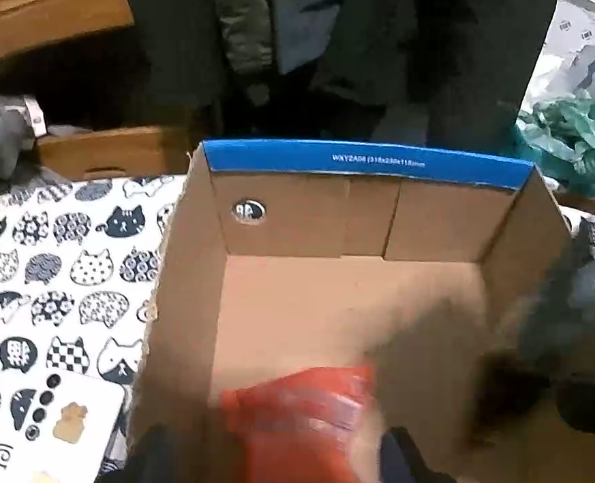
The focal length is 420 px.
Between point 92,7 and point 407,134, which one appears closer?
point 92,7

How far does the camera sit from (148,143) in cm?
72.3

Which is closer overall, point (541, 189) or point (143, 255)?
point (541, 189)

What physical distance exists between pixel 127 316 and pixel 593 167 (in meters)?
0.544

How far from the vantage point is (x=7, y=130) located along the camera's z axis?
55.3 centimetres

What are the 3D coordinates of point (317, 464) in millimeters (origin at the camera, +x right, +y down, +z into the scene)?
(11, 113, 192)

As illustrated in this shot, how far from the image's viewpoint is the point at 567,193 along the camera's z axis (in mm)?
498

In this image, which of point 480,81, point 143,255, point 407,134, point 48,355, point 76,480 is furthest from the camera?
point 407,134

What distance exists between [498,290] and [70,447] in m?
0.339

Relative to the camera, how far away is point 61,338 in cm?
28.6

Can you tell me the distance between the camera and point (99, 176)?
0.774 meters

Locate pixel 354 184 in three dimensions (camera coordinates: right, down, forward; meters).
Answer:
(0.038, -0.039, 0.275)

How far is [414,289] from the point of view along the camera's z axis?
12.46 inches

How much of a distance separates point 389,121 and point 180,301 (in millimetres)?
587

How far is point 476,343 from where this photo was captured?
0.941 ft

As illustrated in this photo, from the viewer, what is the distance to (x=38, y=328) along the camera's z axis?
289mm

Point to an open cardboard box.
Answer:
[366, 165]

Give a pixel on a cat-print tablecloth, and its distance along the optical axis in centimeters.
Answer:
(32, 302), 30.5 centimeters

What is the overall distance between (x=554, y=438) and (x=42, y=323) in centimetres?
38.3

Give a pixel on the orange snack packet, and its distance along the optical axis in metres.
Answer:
[301, 472], 0.189 metres
